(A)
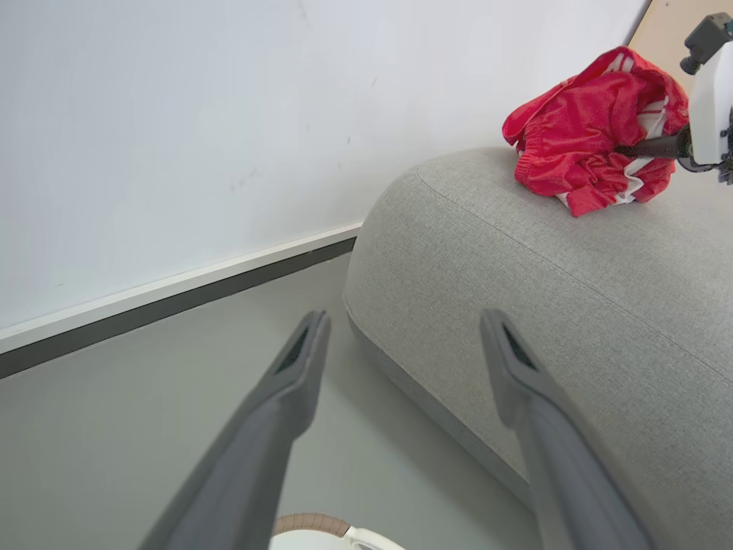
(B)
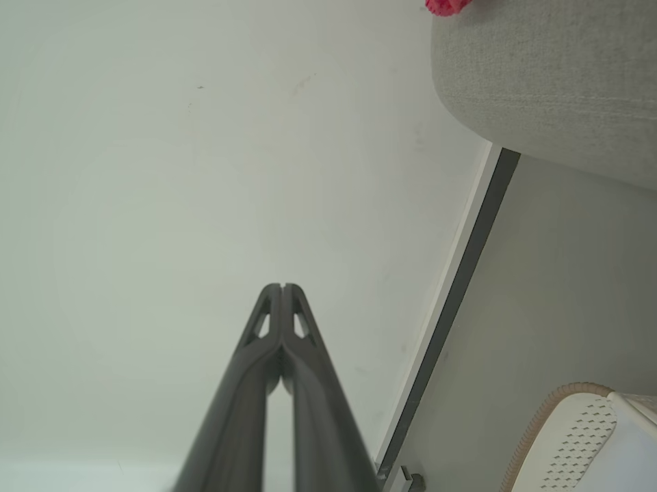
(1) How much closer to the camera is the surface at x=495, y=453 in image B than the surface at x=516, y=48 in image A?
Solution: 18.2 centimetres.
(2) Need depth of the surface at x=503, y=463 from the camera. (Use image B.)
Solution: 64.6 centimetres.
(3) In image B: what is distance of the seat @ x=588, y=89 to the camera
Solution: 20.2 centimetres.
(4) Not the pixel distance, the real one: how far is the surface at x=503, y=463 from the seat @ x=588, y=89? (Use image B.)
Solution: 70.1 centimetres.
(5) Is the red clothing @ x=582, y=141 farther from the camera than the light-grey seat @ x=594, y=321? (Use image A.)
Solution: Yes.
